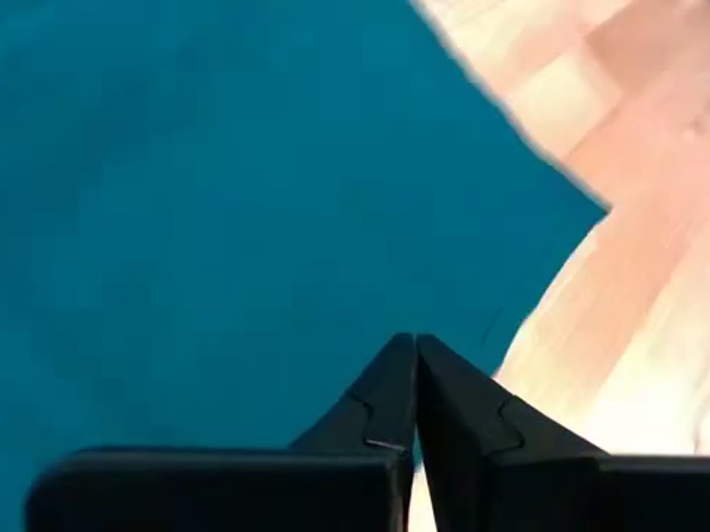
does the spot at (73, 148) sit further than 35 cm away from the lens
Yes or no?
no
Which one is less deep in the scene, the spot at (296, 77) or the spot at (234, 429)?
Comparing the spot at (296, 77) with the spot at (234, 429), the nearer to the camera is the spot at (234, 429).
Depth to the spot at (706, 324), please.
Seen from the camera, the spot at (706, 324) lies at a depth of 27.8 cm.
